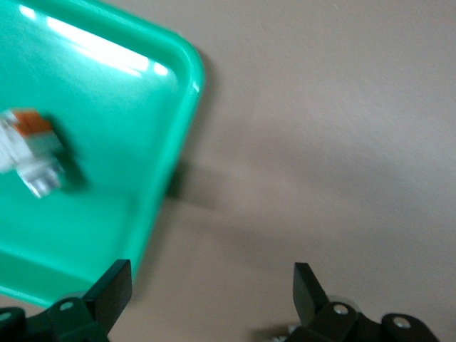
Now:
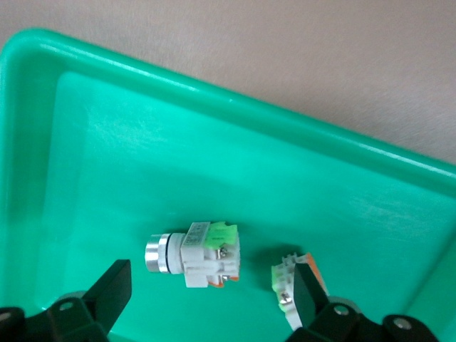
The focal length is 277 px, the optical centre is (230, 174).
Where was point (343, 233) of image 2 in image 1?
[69, 95]
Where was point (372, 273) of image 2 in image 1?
[104, 138]
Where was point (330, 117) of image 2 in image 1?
out of view
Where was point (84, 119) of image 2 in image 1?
out of view
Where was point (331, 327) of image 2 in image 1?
on the gripper
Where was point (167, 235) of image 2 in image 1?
out of view
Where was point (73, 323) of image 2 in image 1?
on the gripper
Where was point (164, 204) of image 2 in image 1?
out of view
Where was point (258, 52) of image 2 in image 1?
out of view
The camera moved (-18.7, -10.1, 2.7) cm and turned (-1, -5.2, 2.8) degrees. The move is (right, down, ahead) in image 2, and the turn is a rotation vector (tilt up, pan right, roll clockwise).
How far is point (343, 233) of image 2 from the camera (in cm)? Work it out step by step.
In image 1: (69, 95)
Lens distortion: small
Corrected for the turn = (69, 95) rotated by (1, 5.2, -2.8) degrees = (97, 101)
Disparity in x = 97 - 343 = -246 px
Pixels from centre = 97 - 230 = -133 px
Depth = (focal length * move right - pixels from centre * move ahead) / disparity = (277 * (-18.7) - (-133) * 2.7) / (-246) = (-5179.9 - (-359.1)) / (-246) = -4820.8 / (-246) = 19.6 cm
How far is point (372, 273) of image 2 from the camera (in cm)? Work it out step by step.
In image 1: (104, 138)
Lens distortion: small
Corrected for the turn = (104, 138) rotated by (1, 5.2, -2.8) degrees = (131, 140)
Disparity in x = 131 - 372 = -241 px
Pixels from centre = 131 - 230 = -99 px
Depth = (focal length * move right - pixels from centre * move ahead) / disparity = (277 * (-18.7) - (-99) * 2.7) / (-241) = (-5179.9 - (-267.3)) / (-241) = -4912.6 / (-241) = 20.4 cm
